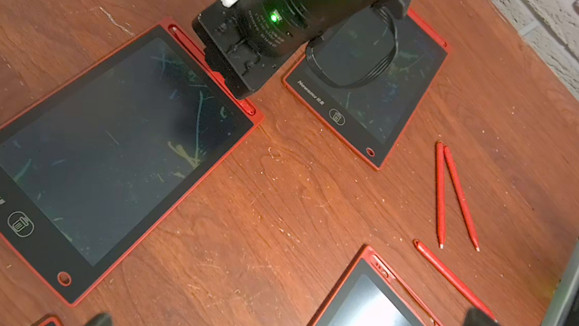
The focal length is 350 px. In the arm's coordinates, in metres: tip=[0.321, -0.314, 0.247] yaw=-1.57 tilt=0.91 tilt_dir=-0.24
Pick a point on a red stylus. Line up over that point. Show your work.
Red stylus: at (440, 148)
Where the gripper would land: (212, 294)
Error right in the picture: about 0.253 m
Error up in the picture: about 0.144 m
Picture right, in the arm's axes = (cos(yaw), sin(yaw)) = (cos(-1.57), sin(-1.57)) = (0.001, -1.000)
Picture up, in the arm's axes = (-sin(yaw), cos(yaw)) = (1.000, 0.001)
Move = error right * picture right + error up * picture up = 0.253 * (0.001, -1.000) + 0.144 * (1.000, 0.001) = (0.144, -0.253) m
New position = tip + move = (0.321, -0.314) + (0.144, -0.253) = (0.465, -0.567) m
Distance to move = sqrt(0.144^2 + (-0.253)^2) = 0.291 m
Lined up before the move (within 0.02 m)? 0.291 >= 0.02, so no
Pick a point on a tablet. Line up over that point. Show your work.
Tablet: at (78, 176)
Where the gripper would land: (212, 294)
Error right in the picture: about -0.118 m
Error up in the picture: about 0.086 m
Picture right, in the arm's axes = (cos(yaw), sin(yaw)) = (cos(-1.57), sin(-1.57)) = (0.001, -1.000)
Picture up, in the arm's axes = (-sin(yaw), cos(yaw)) = (1.000, 0.001)
Move = error right * picture right + error up * picture up = -0.118 * (0.001, -1.000) + 0.086 * (1.000, 0.001) = (0.086, 0.118) m
New position = tip + move = (0.321, -0.314) + (0.086, 0.118) = (0.407, -0.196) m
Distance to move = sqrt(0.086^2 + 0.118^2) = 0.146 m
Lined up before the move (within 0.02 m)? 0.146 >= 0.02, so no
